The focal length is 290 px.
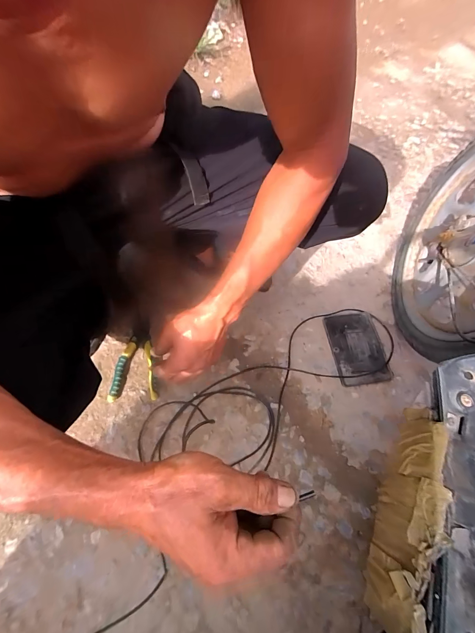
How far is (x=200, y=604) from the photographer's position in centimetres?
46.3

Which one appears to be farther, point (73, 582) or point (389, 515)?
point (73, 582)

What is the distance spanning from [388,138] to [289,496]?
1.270 meters

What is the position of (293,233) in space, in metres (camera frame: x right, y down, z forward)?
(0.071, -0.104, 0.361)

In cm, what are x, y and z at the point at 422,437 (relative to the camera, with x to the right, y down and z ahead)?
(19.2, 12.6, 29.8)

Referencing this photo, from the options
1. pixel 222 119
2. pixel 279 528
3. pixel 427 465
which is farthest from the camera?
pixel 222 119

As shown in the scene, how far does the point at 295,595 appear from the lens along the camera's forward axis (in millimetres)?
476

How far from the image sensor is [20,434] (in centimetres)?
22.0

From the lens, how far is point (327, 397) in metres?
0.616

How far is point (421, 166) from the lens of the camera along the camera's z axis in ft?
3.329

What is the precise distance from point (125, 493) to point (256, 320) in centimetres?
51.1

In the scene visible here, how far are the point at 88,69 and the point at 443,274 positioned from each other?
0.680 metres

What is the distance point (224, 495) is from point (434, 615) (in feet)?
0.631

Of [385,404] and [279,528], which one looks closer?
[279,528]

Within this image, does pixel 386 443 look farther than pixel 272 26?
Yes

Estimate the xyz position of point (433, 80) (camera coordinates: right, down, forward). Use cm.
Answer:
(87.6, -105.4, 127.8)

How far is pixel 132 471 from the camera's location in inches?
8.39

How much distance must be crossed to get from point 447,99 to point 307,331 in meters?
1.367

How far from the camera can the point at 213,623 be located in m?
0.453

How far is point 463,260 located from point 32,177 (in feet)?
2.131

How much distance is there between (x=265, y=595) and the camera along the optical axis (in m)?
0.471

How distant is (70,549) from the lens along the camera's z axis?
18.77 inches

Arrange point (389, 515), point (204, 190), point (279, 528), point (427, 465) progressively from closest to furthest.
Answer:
point (279, 528) < point (427, 465) < point (389, 515) < point (204, 190)
